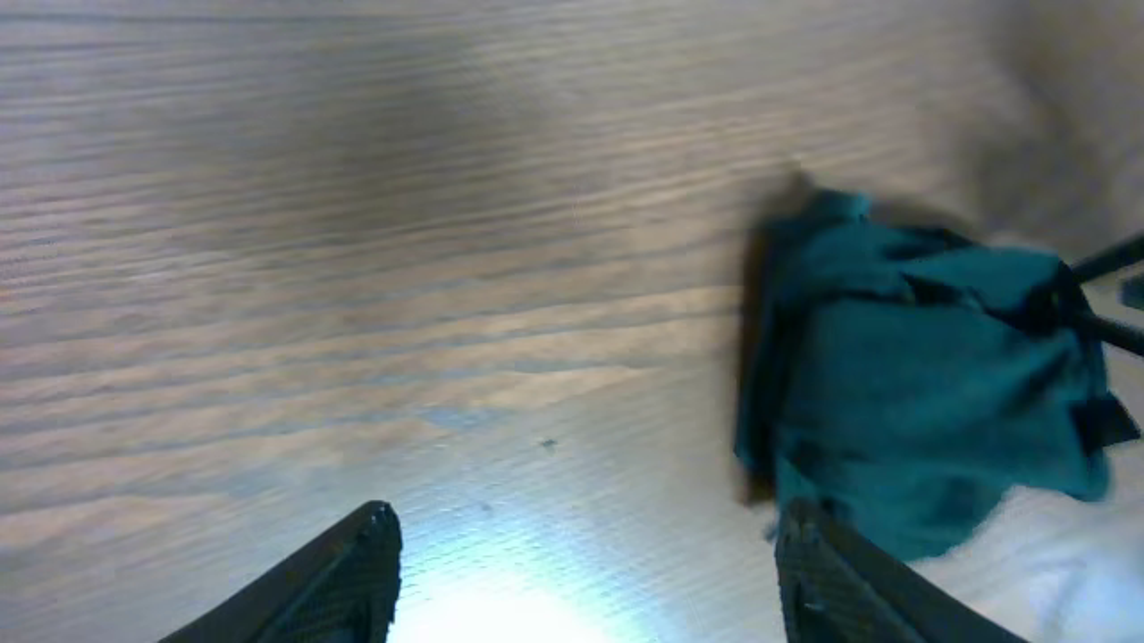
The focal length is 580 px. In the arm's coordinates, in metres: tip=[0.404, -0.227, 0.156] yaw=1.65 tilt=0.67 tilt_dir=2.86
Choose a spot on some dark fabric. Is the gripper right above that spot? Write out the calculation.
Dark fabric: pixel (926, 399)
Spot straight below the gripper: (471, 459)
Offset right in the image ≈ 0.167 m
Offset up in the image ≈ 0.027 m
Image right, in the arm's axes = (cos(yaw), sin(yaw)) = (cos(1.65), sin(1.65)) = (-0.079, 0.997)
Image up, in the arm's axes = (-sin(yaw), cos(yaw)) = (-0.997, -0.079)
Move = offset right × image right + offset up × image up = 0.167 × (-0.079, 0.997) + 0.027 × (-0.997, -0.079) = (-0.040, 0.164) m
New position = tip + move = (0.404, -0.227) + (-0.040, 0.164) = (0.364, -0.063) m
Length of the move = √((-0.040)² + 0.164²) = 0.169 m
Lined up (within 0.02 m)? 0.169 ≥ 0.02, so no
